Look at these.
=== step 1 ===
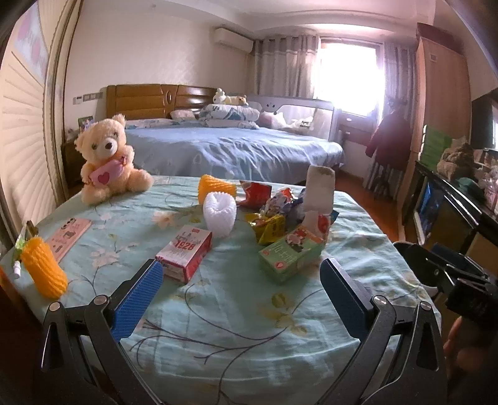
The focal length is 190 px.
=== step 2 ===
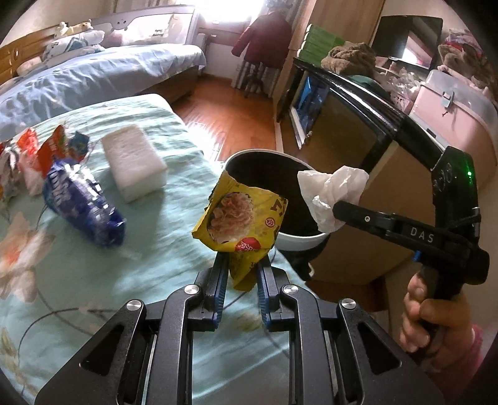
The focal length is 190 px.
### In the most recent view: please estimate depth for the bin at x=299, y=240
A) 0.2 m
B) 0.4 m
A

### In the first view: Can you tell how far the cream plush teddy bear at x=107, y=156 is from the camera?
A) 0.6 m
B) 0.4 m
B

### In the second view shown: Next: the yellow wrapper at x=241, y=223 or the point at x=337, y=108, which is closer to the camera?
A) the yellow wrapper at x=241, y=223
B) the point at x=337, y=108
A

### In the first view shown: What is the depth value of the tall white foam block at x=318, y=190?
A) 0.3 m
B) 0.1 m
A

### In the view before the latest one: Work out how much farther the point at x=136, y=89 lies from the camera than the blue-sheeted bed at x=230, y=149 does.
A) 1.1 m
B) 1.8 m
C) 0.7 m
A

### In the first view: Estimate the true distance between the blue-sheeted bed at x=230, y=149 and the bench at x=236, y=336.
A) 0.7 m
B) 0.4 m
A

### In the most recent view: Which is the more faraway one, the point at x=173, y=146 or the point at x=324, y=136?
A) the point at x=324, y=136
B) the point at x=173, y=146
A

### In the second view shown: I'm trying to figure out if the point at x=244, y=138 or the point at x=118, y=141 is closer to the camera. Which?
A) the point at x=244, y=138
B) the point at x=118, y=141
B

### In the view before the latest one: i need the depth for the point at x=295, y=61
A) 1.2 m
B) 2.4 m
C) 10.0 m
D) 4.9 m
B

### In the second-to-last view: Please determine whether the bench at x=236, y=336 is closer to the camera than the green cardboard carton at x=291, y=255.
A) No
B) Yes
B

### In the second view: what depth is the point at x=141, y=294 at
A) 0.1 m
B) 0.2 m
A

